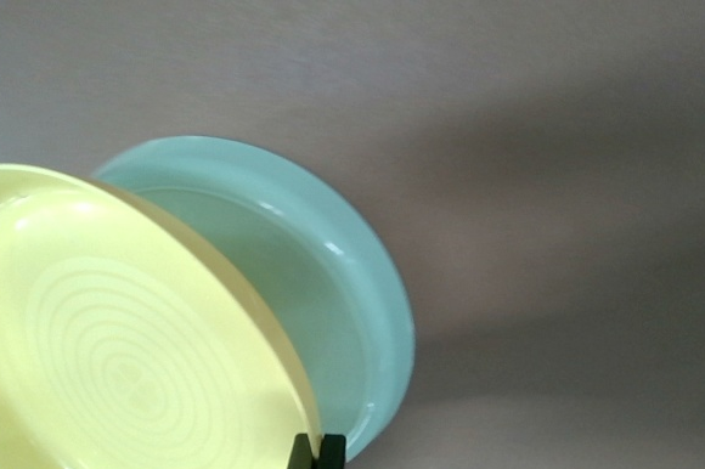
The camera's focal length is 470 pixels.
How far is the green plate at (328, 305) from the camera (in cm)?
19.6
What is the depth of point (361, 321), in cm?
19.3
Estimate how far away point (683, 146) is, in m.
0.152
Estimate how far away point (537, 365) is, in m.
0.195
